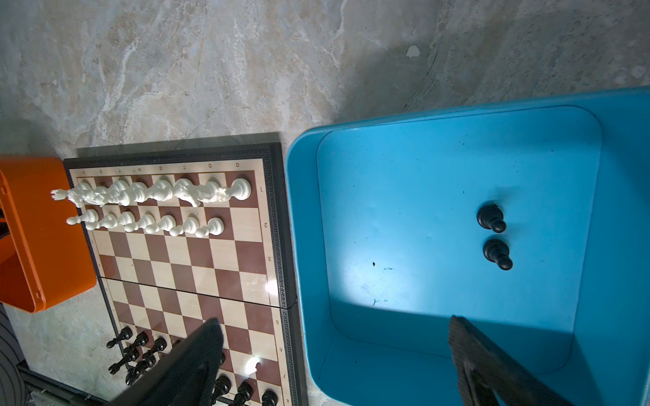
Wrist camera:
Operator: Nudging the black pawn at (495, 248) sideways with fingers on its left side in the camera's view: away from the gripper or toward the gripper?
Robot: away from the gripper
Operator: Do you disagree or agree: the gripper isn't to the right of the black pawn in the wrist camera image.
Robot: agree
